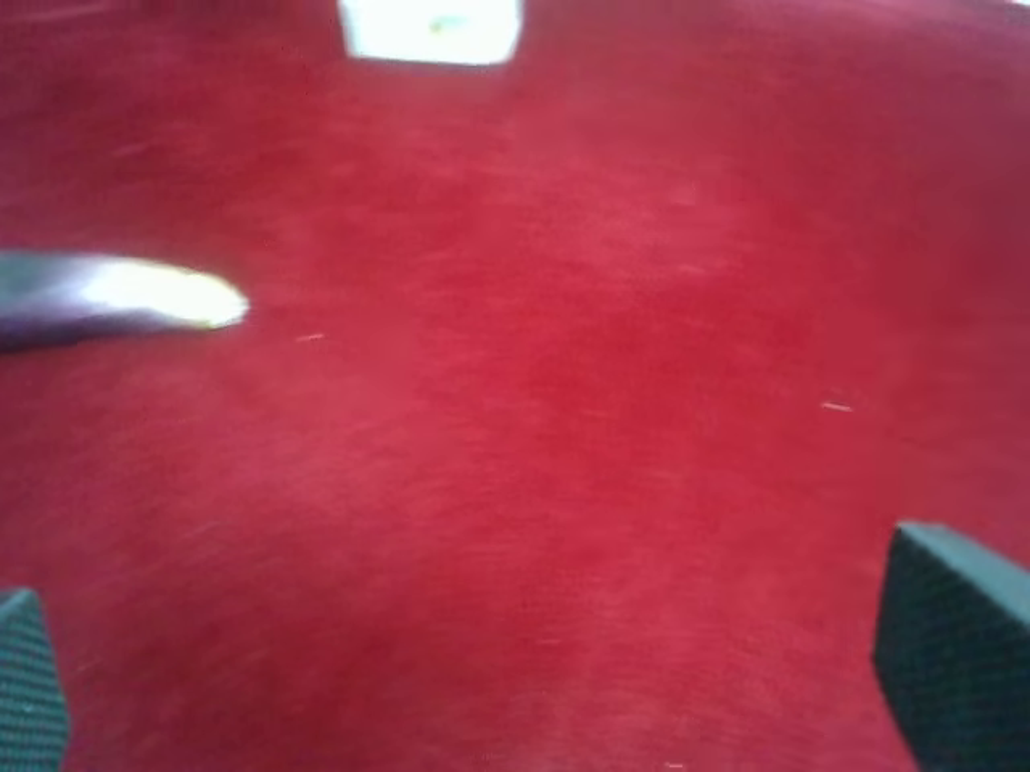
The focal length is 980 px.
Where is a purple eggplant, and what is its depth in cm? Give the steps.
Pixel: (58, 296)
Edge pixels: (123, 256), (123, 333)
Size in pixels = 333 - 256 = 77 px
Actual size ≈ 3.4 cm
Distance = focal length * actual size / size in pixels = 980 * 3.4 / 77 = 43.3 cm
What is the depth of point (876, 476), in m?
0.412
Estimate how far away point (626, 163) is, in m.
0.521
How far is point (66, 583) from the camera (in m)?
0.389
